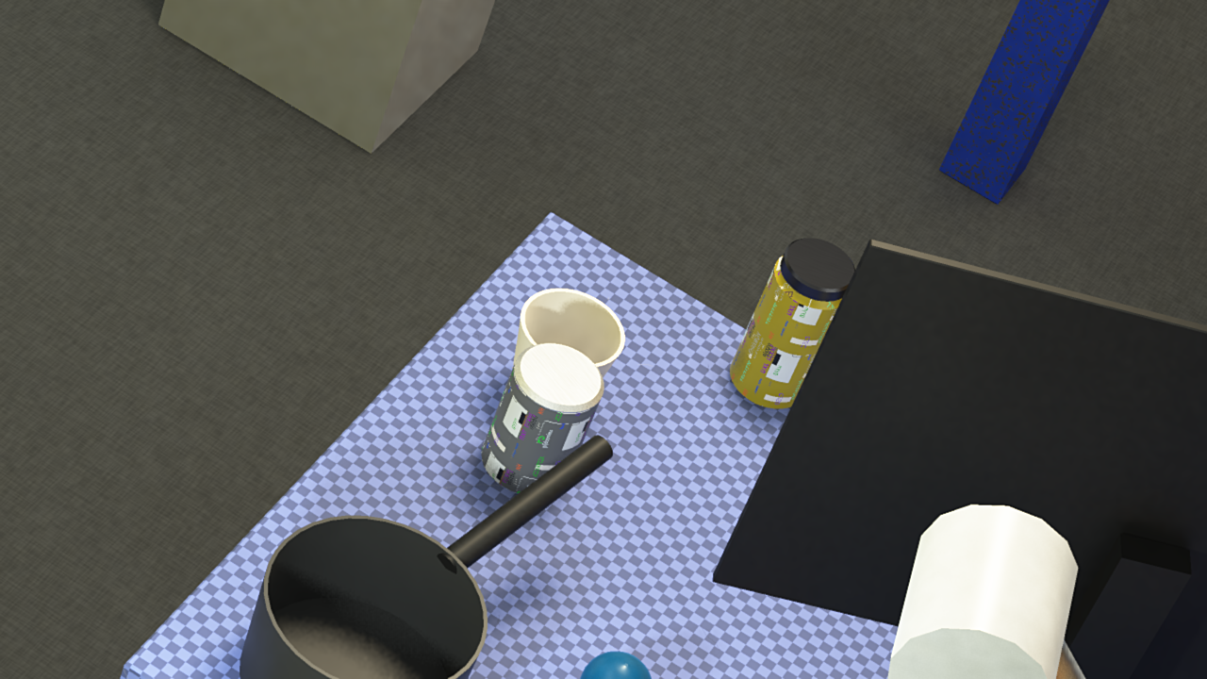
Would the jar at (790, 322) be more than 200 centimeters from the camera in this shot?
yes
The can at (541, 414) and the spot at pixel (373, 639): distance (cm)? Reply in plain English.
They're about 23 centimeters apart.
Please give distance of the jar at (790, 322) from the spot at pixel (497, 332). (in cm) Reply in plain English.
approx 25 centimeters
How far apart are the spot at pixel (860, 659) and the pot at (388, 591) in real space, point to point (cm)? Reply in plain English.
~40 centimeters
